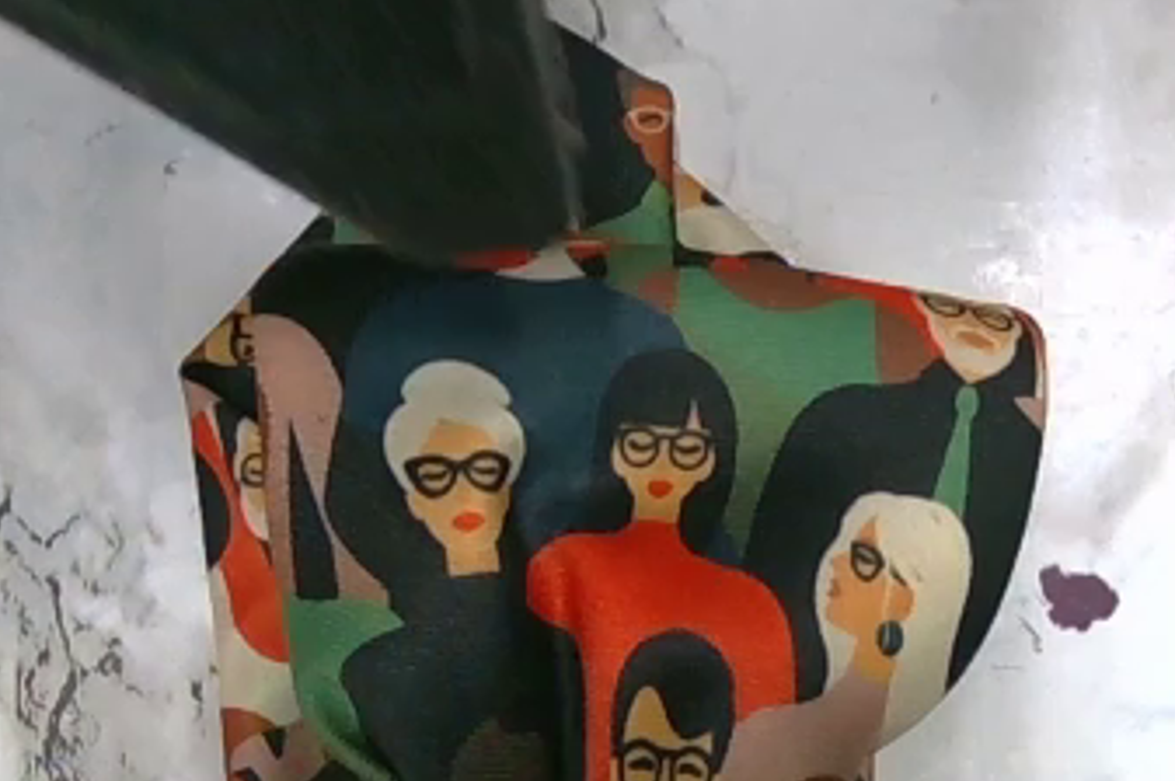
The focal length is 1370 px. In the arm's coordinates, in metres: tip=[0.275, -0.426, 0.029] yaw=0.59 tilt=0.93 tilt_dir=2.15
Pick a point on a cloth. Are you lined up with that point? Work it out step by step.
Cloth: pixel (608, 531)
Going straight down, the gripper lands at: (620, 732)
Gap right in the picture ≈ 0.001 m
Gap up in the picture ≈ 0.020 m
Picture right, in the arm's axes = (cos(yaw), sin(yaw)) = (cos(0.59), sin(0.59)) = (0.831, 0.556)
Picture up, in the arm's axes = (-sin(yaw), cos(yaw)) = (-0.556, 0.831)
Move = gap right × picture right + gap up × picture up = 0.001 × (0.831, 0.556) + 0.020 × (-0.556, 0.831) = (-0.010, 0.017) m
Target = tip + move = (0.275, -0.426) + (-0.010, 0.017) = (0.265, -0.409) m
Distance to move = √((-0.010)² + 0.017²) = 0.01972 m
Lined up (within 0.02 m)? 0.01972 < 0.02, so yes
